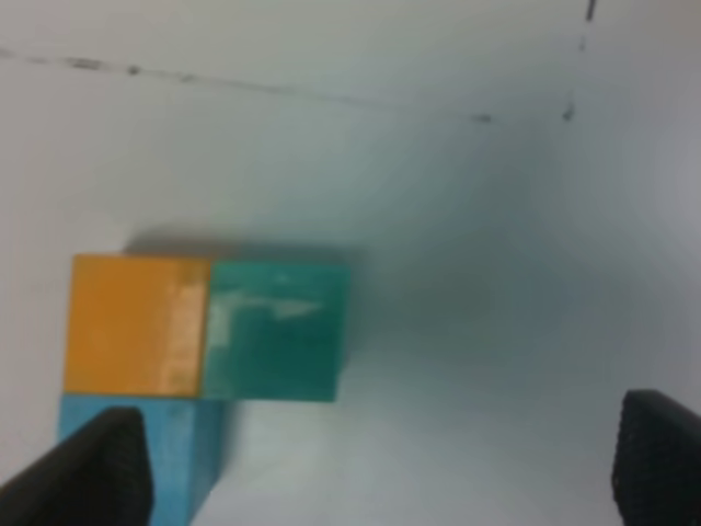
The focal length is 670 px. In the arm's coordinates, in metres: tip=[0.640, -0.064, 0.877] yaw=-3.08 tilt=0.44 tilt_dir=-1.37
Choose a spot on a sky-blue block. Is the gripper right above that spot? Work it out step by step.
Sky-blue block: pixel (171, 452)
Going straight down, the gripper lands at: (368, 361)
Error right in the picture ≈ -0.057 m
Error up in the picture ≈ -0.022 m
Picture right, in the arm's axes = (cos(yaw), sin(yaw)) = (cos(-3.08), sin(-3.08)) = (-0.998, -0.062)
Picture up, in the arm's axes = (-sin(yaw), cos(yaw)) = (0.062, -0.998)
Move = error right * picture right + error up * picture up = -0.057 * (-0.998, -0.062) + (-0.022) * (0.062, -0.998) = (0.056, 0.025) m
Target = tip + move = (0.640, -0.064) + (0.056, 0.025) = (0.696, -0.039) m
Distance to move = sqrt(0.056^2 + 0.025^2) = 0.061 m
Lined up (within 0.02 m)? 0.061 >= 0.02, so no
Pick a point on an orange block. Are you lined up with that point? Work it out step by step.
Orange block: pixel (136, 324)
Going straight down, the gripper lands at: (368, 361)
Error right in the picture ≈ -0.067 m
Error up in the picture ≈ 0.015 m
Picture right, in the arm's axes = (cos(yaw), sin(yaw)) = (cos(-3.08), sin(-3.08)) = (-0.998, -0.062)
Picture up, in the arm's axes = (-sin(yaw), cos(yaw)) = (0.062, -0.998)
Move = error right * picture right + error up * picture up = -0.067 * (-0.998, -0.062) + 0.015 * (0.062, -0.998) = (0.068, -0.011) m
Target = tip + move = (0.640, -0.064) + (0.068, -0.011) = (0.708, -0.075) m
Distance to move = sqrt(0.068^2 + (-0.011)^2) = 0.069 m
Lined up (within 0.02 m)? 0.069 >= 0.02, so no
